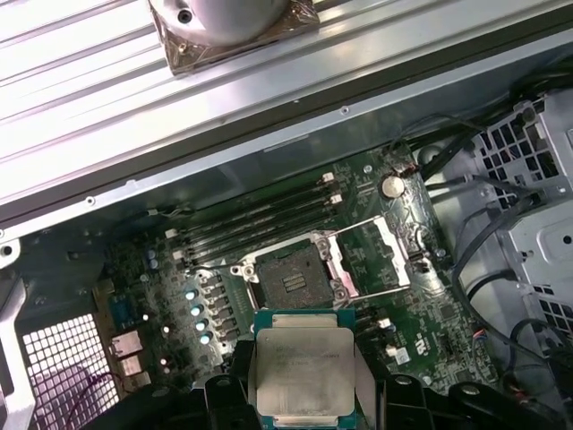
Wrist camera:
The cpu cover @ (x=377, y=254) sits 32.3 cm from the camera.
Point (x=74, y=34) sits 36.5 cm from the camera.
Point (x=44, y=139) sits 35.7 cm from the camera.
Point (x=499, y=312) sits 33.0 cm from the camera.
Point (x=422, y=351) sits 31.6 cm from the camera.
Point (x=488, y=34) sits 18.3 cm from the camera.
